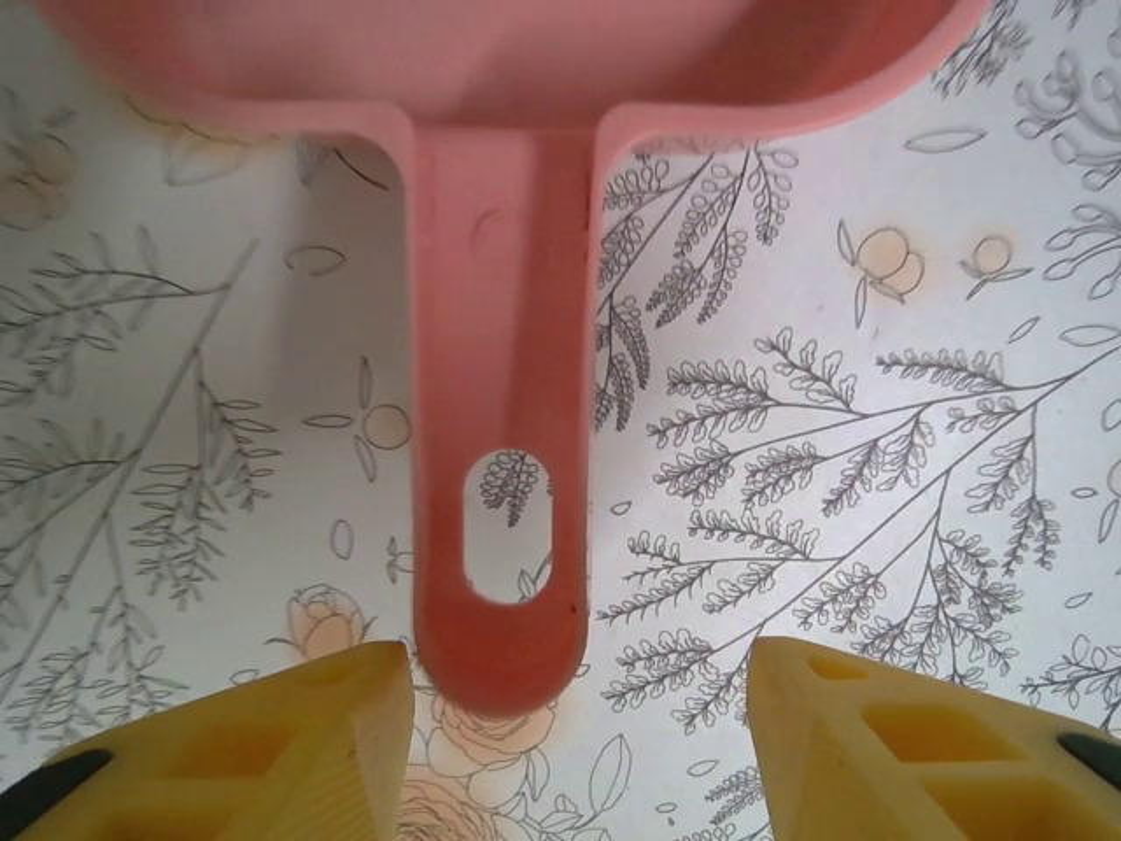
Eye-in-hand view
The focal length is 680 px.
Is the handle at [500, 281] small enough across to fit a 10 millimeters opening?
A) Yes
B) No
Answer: B
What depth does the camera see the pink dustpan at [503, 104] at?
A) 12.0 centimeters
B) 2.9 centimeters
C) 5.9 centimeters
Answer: A
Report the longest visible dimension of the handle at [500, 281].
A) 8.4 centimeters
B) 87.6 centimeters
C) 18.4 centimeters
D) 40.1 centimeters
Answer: A
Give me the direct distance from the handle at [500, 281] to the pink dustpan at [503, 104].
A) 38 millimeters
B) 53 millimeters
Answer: A
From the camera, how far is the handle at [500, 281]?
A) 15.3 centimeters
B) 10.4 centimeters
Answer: B
